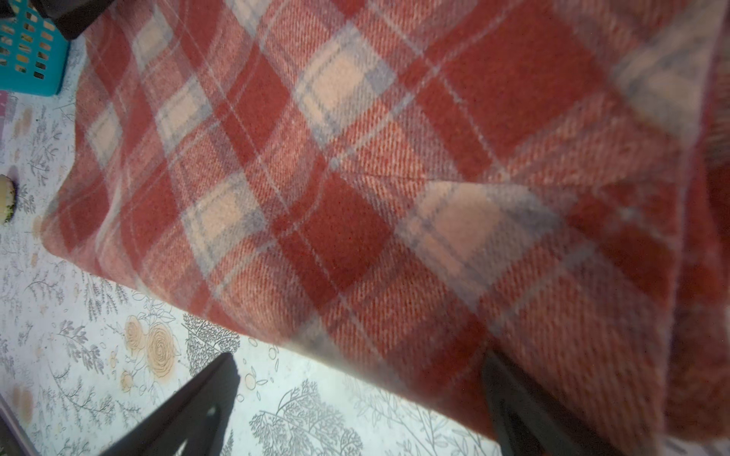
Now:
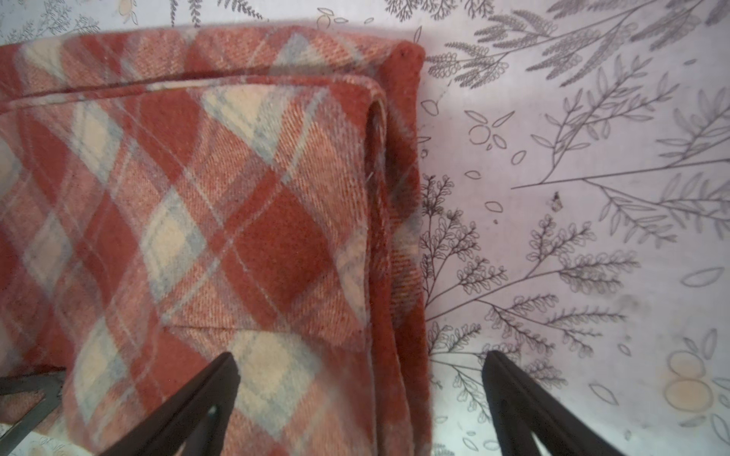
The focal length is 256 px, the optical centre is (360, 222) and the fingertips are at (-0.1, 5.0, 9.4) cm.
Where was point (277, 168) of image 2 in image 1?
out of view
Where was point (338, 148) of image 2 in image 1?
out of view
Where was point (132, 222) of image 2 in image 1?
[284, 69]
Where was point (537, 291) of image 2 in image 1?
out of view
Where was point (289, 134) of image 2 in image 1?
out of view
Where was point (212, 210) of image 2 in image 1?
[406, 40]
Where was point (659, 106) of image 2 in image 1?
out of view
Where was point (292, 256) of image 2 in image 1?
[530, 83]
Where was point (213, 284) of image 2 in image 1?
[401, 125]
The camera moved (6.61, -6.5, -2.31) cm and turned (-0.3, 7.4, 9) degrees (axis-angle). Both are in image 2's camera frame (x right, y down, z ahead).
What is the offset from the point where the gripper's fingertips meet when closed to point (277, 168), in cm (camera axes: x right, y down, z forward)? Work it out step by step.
Same point in image 1: out of view, so can't triangulate
Estimated depth ≈ 11.4 cm
Right of the camera ≈ -3.7 cm
Down from the camera ≈ -2.2 cm
Offset = (right, down, depth) - fingertips = (-3.7, -2.2, 11.4) - (-0.1, 5.0, 9.4) = (-3.6, -7.2, 2.0) cm
Between the fingers? no
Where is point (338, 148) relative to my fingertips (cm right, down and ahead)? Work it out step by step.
Same point in image 1: out of view, so can't triangulate
Estimated depth ≈ 10.2 cm
Right of the camera ≈ -0.9 cm
Down from the camera ≈ -2.8 cm
Offset = (right, down, depth) - fingertips = (-0.9, -2.8, 10.2) - (-0.1, 5.0, 9.4) = (-0.8, -7.8, 0.8) cm
Between the fingers? no
